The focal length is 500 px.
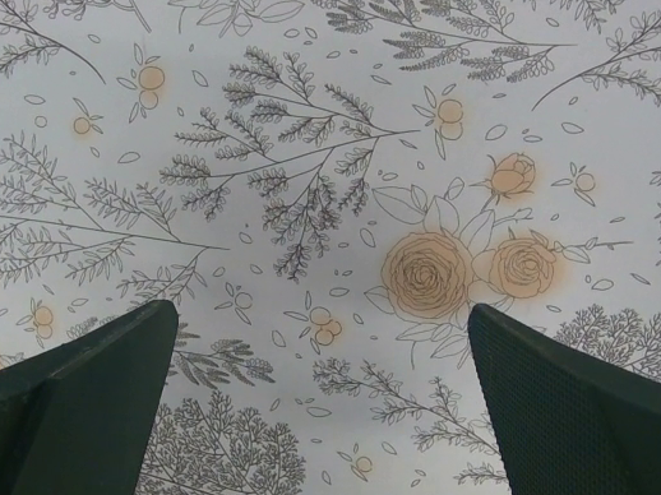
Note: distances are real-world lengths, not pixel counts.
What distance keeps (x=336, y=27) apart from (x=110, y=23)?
0.109 meters

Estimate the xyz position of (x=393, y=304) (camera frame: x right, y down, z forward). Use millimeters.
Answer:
(28, 25, 224)

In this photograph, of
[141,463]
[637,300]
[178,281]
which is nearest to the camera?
[141,463]

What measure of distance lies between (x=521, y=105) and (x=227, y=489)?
8.76 inches

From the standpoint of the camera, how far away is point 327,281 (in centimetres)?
22.8

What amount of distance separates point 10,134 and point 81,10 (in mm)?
70

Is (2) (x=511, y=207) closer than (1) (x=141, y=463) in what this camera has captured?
No

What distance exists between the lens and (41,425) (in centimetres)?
8.0

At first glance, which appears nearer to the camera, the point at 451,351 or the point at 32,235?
the point at 451,351

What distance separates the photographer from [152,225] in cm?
23.8

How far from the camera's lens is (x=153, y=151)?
23.6 cm

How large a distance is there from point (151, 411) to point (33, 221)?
0.165 m

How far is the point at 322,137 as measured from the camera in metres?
0.225

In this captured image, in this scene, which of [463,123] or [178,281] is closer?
[463,123]

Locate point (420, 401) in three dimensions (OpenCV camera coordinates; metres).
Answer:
(0.040, 0.069, 0.225)

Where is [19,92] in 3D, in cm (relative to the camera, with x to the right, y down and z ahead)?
(-15.4, -7.7, 24.5)

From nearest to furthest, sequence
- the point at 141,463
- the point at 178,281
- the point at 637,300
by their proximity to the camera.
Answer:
the point at 141,463 < the point at 637,300 < the point at 178,281

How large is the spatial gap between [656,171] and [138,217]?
230 mm

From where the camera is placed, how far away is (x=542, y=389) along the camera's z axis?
99 millimetres

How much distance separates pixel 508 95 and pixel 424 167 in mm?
46

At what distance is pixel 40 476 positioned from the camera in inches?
3.16

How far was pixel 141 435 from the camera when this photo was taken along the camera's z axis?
0.123m

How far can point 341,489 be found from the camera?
0.761ft
